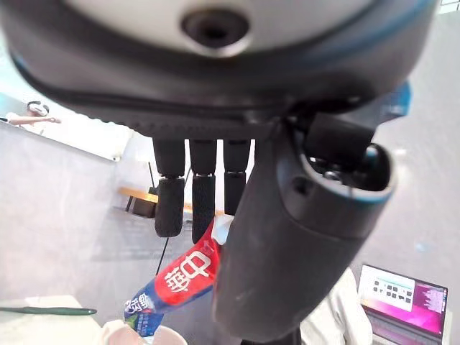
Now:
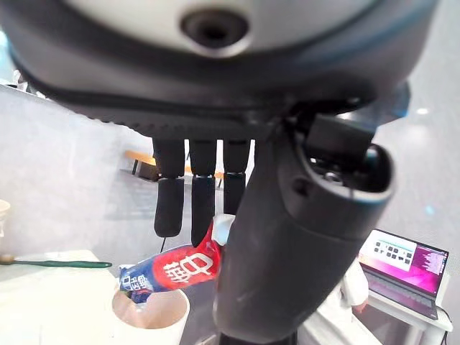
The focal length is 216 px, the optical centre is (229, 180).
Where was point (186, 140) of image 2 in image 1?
on the gripper
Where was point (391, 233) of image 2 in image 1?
[388, 270]
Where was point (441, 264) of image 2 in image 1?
[442, 302]
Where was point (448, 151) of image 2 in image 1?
[431, 187]
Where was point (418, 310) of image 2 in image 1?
out of view
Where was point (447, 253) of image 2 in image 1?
[446, 289]
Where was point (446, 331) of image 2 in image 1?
out of view
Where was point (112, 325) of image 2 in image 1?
out of view
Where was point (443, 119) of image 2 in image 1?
[422, 158]
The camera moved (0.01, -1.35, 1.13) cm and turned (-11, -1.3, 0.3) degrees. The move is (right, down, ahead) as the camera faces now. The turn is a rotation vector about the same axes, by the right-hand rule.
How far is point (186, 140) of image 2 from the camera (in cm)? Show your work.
In image 1: it moves with the camera, so can't triangulate
Estimated depth ≈ 6.3 cm
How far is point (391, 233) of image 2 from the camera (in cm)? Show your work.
In image 1: (388, 270)
Lens distortion: small
Without the rotation = (388, 270) rotated by (11, 1.3, -0.3) degrees = (386, 225)
Parallax in y = 225 − 233 = -8 px, too small to triangulate
Estimated depth ≈ 45.3 cm
